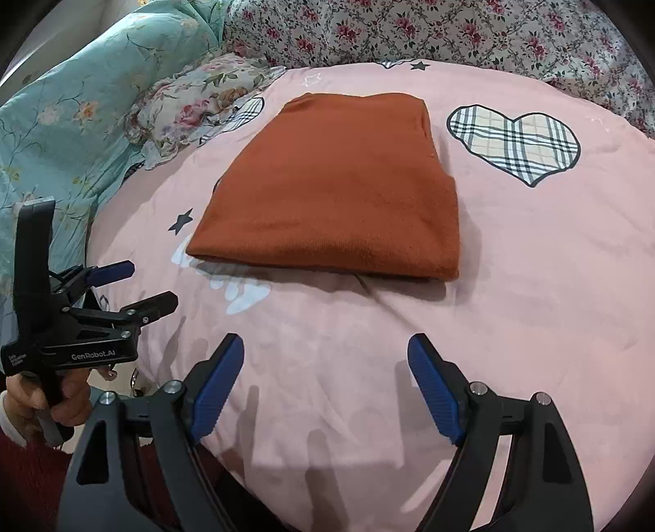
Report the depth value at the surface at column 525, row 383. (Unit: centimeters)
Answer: The depth is 10.5 centimeters.
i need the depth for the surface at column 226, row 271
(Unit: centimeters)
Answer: The camera is 22.9 centimeters from the surface at column 226, row 271.
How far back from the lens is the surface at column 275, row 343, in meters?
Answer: I'd estimate 0.177 meters.
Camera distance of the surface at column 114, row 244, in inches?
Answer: Depth: 13.9 inches.
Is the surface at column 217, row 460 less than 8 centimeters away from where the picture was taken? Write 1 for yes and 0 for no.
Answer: 0
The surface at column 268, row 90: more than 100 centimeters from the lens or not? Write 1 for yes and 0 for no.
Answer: 0
